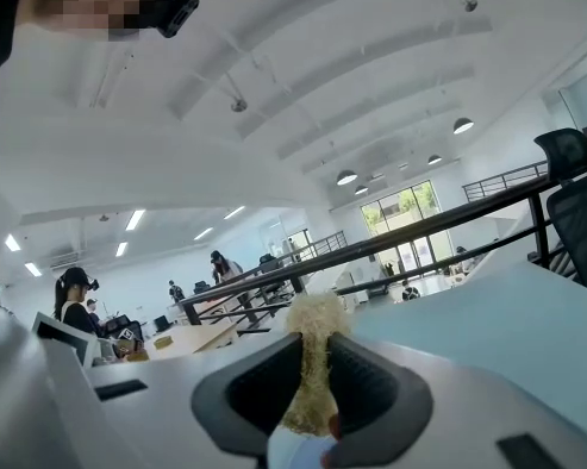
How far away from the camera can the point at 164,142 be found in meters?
2.280

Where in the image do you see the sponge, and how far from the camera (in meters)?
(313, 325), 0.103 meters

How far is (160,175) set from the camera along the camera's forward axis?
2.063 meters

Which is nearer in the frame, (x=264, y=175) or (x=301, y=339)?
(x=301, y=339)

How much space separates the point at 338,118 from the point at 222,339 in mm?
4687

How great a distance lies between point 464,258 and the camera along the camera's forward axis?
0.612 metres

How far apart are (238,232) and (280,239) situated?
1.611 meters

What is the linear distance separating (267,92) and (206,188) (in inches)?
75.56

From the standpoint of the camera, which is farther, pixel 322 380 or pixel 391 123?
pixel 391 123

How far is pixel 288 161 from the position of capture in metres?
4.892

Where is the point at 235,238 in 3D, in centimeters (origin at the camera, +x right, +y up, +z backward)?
(-209.3, -14.1, -627.6)

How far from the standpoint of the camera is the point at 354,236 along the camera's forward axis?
6.433 meters

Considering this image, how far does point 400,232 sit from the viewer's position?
748mm

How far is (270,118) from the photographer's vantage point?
3184mm

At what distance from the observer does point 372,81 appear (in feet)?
8.823

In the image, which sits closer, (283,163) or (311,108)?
(311,108)

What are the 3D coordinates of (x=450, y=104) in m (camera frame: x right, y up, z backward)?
(4.147, 3.679, -3.085)

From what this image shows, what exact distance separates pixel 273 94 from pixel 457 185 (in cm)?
625.2
